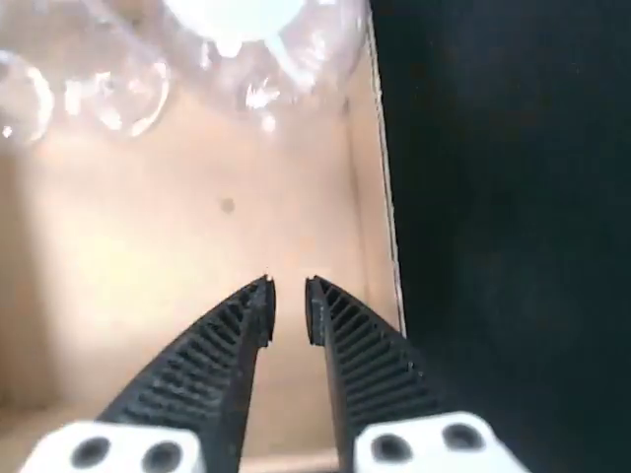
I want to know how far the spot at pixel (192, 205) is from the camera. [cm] Roughly 17.6 cm
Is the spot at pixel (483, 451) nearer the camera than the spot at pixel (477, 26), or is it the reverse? The spot at pixel (483, 451)
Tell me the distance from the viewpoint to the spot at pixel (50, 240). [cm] Roughly 17.6 cm
